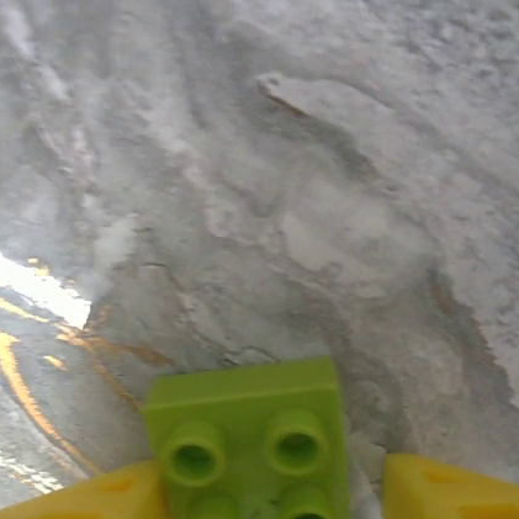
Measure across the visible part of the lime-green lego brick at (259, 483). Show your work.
Real size ~ 2.9 cm
Endpoints: (168, 494), (347, 473)
Size in pixels = sqrt((347 - 168)**2 + (494 - 473)**2) = 180 px
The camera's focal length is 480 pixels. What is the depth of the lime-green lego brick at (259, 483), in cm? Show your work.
Distance = focal length * real size / size in pixels = 480 * 2.9 / 180 = 7.7 cm
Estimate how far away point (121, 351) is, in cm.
8.3
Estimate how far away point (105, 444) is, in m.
0.09
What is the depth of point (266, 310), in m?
0.08
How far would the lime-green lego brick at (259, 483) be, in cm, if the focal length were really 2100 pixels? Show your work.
Distance = focal length * real size / size in pixels = 2100 * 2.9 / 180 = 33.8 cm
